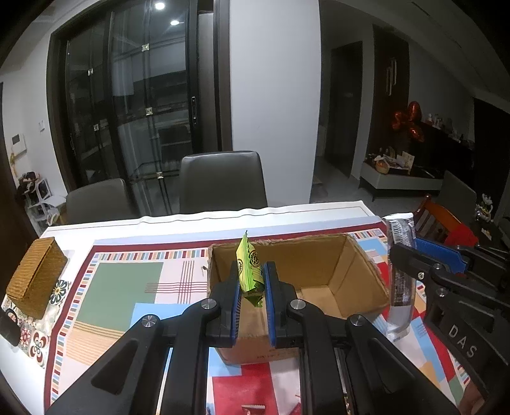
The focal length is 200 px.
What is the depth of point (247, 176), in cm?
84.7
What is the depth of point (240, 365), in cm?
25.4
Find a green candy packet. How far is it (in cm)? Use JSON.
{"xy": [248, 268], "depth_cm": 10.1}
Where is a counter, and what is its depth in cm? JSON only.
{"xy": [121, 287], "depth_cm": 37.2}
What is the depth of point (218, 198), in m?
0.853
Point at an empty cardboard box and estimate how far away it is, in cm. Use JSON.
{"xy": [322, 265], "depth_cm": 33.7}
